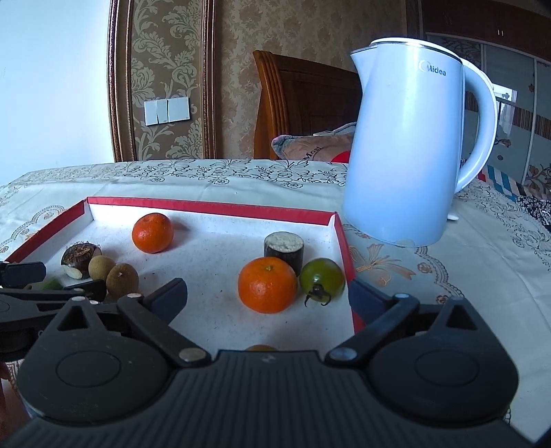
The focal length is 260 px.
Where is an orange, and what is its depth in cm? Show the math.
Location: (267, 282)
Endpoints: (237, 285), (297, 285)
Span in pixels = 297 − 237 = 60 px
Actual span ≈ 4.2 cm
Depth = focal length × actual span ÷ span in pixels = 260 × 4.2 ÷ 60 = 18.2 cm
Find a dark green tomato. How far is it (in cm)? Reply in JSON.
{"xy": [322, 280], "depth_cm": 17.9}
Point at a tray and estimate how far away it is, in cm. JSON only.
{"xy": [217, 238], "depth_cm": 26.7}
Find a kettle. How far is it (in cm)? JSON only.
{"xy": [404, 176], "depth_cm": 24.8}
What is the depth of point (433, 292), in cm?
19.4
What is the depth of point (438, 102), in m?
0.206
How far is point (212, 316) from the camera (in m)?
0.178
